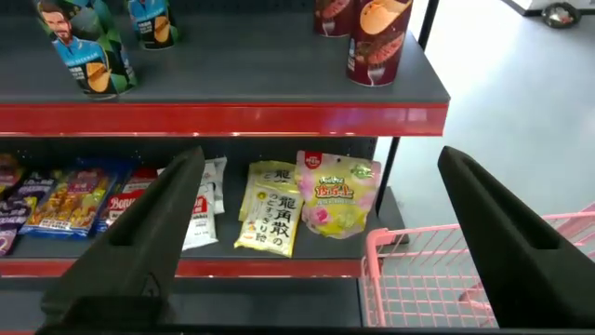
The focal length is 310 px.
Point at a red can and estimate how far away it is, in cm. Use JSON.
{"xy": [383, 15], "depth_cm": 33.1}
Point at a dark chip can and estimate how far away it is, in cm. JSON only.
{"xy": [77, 22], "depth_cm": 31.6}
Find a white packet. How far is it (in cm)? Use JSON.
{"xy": [219, 162], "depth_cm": 84.7}
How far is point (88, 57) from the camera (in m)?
0.34
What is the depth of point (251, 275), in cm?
69.3
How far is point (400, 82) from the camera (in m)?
0.40
